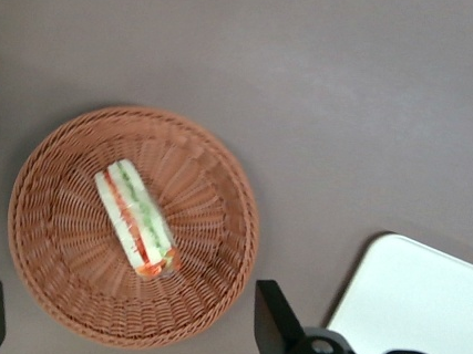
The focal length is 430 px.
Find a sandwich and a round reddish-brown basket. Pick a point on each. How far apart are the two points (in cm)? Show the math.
Sandwich: at (136, 220), depth ~ 45.7 cm
Round reddish-brown basket: at (57, 237), depth ~ 54.6 cm
Difference in the image plane ~ 11.7 cm
Depth difference = 54.6 - 45.7 = 8.9 cm
Total distance = sqrt(difference in the image plane**2 + depth difference**2) = sqrt(11.7**2 + 8.9**2) = 14.7 cm
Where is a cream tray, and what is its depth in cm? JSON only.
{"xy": [446, 316], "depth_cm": 56.1}
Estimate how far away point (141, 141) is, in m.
0.525
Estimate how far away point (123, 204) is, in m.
0.477
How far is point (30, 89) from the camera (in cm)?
53.4
